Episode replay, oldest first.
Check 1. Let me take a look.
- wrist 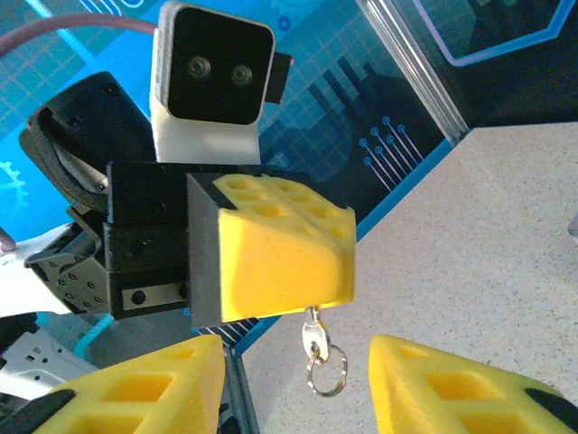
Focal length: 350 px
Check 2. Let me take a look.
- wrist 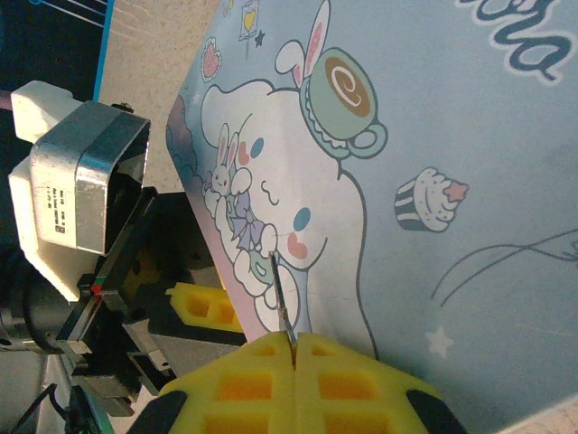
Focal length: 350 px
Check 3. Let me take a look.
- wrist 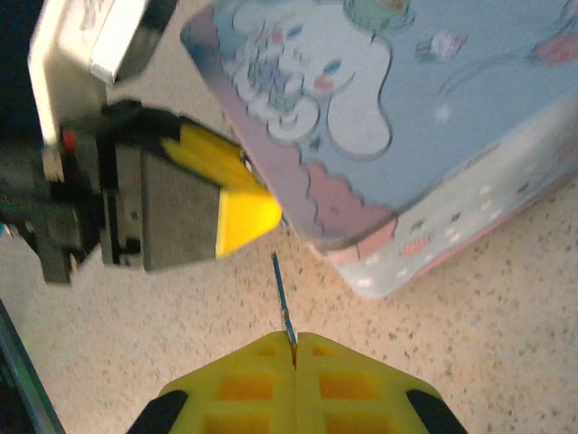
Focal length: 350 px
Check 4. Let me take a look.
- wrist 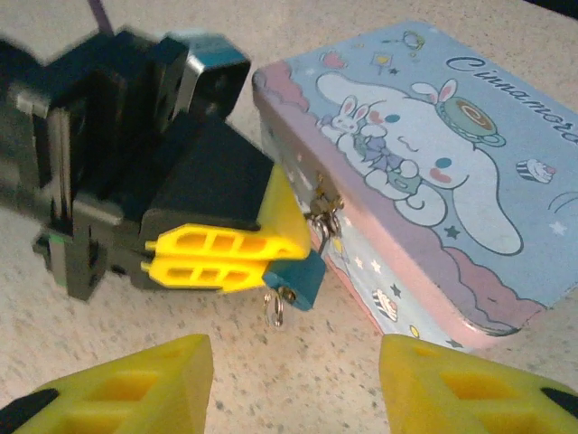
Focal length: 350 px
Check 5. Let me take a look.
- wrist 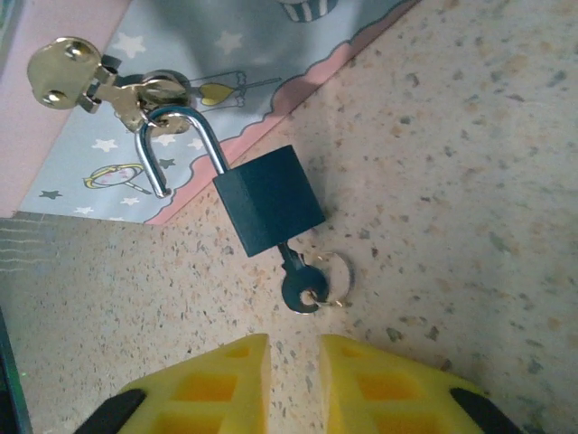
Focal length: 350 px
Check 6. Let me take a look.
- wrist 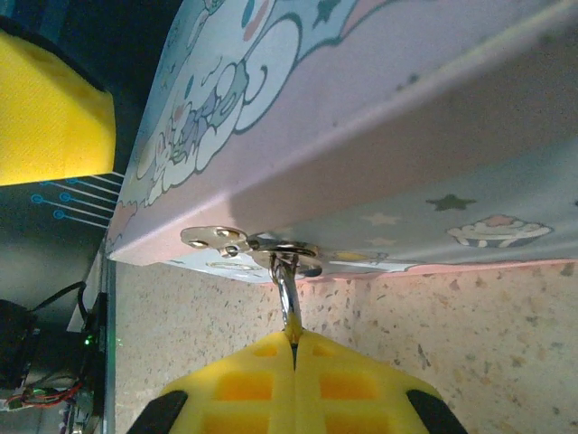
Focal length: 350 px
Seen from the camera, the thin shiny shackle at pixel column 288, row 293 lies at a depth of 9.1cm.
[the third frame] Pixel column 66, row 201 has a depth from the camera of 13.8cm.
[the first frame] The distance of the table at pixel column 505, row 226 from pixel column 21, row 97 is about 81.5cm.
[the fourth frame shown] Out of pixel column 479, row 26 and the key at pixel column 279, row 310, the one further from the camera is pixel column 479, row 26.
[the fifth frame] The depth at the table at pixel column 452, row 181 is 8.2cm.
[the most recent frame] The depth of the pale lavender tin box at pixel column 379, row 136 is 3.7cm.
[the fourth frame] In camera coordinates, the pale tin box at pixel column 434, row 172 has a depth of 15.3cm.
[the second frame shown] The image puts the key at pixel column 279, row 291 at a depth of 10.9cm.
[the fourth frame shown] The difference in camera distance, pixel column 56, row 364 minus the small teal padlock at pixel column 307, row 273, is 2.6cm.
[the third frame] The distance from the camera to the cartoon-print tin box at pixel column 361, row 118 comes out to 13.8cm.
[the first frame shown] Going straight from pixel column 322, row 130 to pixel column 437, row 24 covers 29.8cm.
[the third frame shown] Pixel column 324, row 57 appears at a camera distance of 15.6cm.
